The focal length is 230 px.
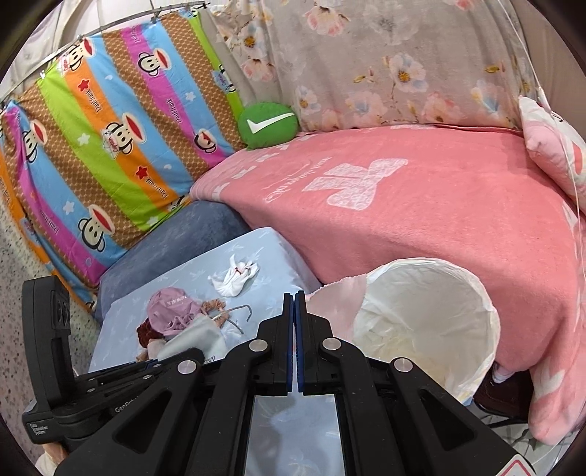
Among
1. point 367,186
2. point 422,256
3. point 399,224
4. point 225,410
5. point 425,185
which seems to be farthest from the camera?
point 367,186

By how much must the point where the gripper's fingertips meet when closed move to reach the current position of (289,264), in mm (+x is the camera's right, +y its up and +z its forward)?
(-12, -2, 339)

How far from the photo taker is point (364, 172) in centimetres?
57.1

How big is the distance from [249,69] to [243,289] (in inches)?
48.78

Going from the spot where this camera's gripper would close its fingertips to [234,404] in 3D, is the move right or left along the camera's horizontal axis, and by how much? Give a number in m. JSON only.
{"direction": "left", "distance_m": 0.018}

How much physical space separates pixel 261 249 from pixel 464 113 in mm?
878

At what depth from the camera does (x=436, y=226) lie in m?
0.338

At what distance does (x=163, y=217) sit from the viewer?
41.04 inches

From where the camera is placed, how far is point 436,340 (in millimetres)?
367

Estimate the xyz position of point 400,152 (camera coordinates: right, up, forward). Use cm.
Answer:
(32.1, 28.2, 59.1)

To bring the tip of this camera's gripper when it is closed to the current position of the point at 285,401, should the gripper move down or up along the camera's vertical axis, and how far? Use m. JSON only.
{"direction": "down", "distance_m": 0.164}

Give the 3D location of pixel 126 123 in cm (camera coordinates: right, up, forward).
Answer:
(-78.6, 57.2, 72.1)

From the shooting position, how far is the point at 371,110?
0.853m

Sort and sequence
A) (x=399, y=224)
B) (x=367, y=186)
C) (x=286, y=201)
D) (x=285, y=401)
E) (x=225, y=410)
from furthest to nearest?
(x=286, y=201), (x=367, y=186), (x=399, y=224), (x=285, y=401), (x=225, y=410)

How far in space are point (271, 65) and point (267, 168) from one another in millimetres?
671

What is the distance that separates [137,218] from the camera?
0.928 metres

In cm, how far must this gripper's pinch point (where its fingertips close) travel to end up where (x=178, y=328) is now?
30.7

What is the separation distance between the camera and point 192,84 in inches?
35.51

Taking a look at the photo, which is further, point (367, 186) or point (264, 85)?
point (264, 85)

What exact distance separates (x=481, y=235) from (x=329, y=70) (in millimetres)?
954

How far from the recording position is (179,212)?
1086mm

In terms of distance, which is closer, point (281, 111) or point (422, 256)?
point (422, 256)

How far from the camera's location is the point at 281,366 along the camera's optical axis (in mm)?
72

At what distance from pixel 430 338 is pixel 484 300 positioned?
196 millimetres

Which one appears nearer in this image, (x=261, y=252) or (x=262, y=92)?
(x=261, y=252)

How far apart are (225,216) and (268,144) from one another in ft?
1.916

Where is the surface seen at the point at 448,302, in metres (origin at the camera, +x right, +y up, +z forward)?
(0.263, -0.096, 0.314)
